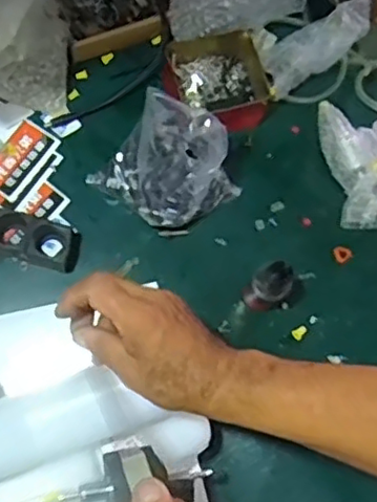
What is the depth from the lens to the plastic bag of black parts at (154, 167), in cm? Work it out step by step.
Opposite edges: (135, 125), (239, 195)
Physical size parallel to the image plane ≈ 12.9 cm
Apparent size = √((239 - 135)² + (195 - 125)²) = 125 px
Focal length ≈ 660 px
Depth = focal length · physical size / apparent size = 660 · 12.9 / 125 = 68.1 cm
